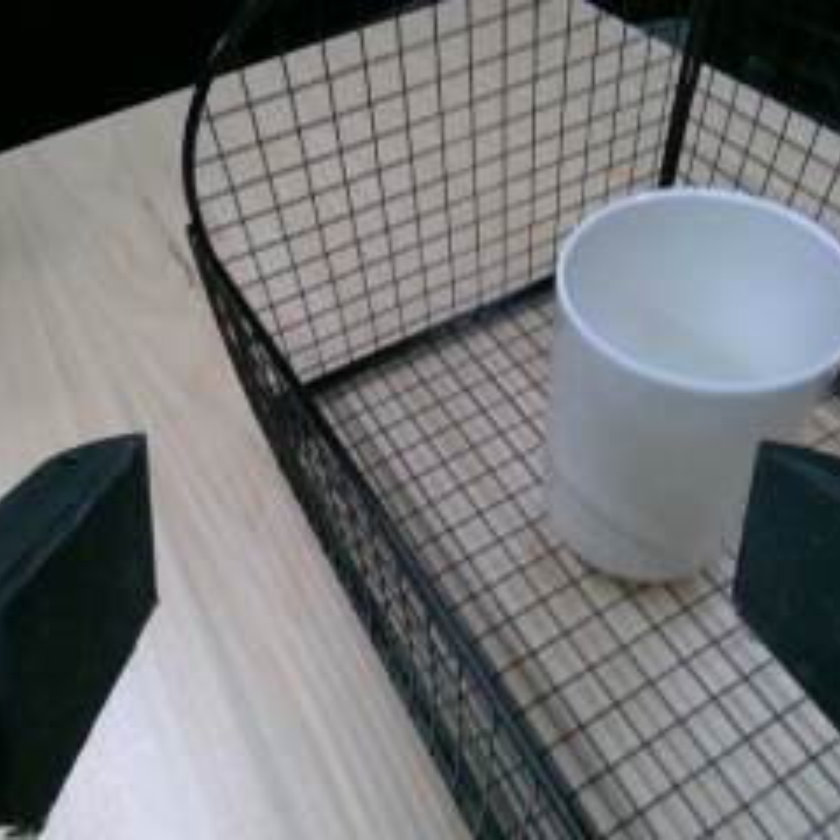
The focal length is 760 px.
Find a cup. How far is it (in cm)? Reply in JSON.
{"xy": [680, 383], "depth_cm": 16.6}
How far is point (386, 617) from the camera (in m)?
0.248
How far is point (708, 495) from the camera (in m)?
0.196
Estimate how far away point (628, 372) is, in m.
0.172
